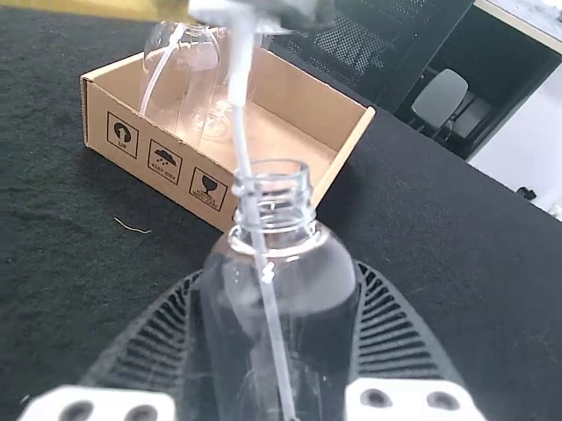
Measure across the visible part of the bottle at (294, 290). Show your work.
True span: about 4.1 cm
Edge pixels: (201, 290), (358, 290)
Span in the image = 358 - 201 = 157 px
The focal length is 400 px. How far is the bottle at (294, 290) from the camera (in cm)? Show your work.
Depth = focal length * true span / span in the image = 400 * 4.1 / 157 = 10.4 cm
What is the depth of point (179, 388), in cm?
8.2
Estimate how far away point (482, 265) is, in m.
0.302
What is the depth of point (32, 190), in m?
0.225
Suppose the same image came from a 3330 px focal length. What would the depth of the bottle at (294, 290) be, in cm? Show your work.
Depth = focal length * true span / span in the image = 3330 * 4.1 / 157 = 87.0 cm
